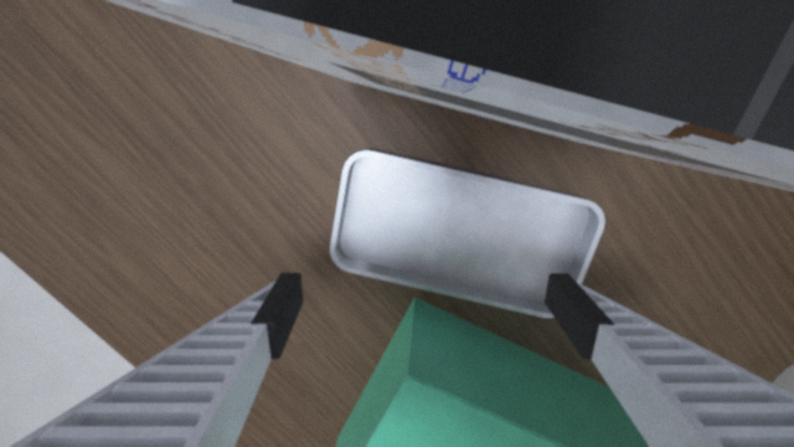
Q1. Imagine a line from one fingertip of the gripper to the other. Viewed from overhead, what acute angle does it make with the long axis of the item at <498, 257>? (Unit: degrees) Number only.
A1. 12

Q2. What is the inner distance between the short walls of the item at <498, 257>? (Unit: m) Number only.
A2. 0.098

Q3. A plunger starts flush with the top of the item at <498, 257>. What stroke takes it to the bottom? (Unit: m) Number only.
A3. 0.009

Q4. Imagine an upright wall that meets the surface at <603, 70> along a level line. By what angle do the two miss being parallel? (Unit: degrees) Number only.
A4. 90

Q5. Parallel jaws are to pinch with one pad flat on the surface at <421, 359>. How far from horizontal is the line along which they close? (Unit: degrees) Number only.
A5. 0

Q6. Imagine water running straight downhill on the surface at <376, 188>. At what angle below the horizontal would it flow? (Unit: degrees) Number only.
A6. 0

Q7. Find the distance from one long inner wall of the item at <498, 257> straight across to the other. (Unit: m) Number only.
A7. 0.047

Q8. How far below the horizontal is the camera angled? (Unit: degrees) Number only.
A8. 72

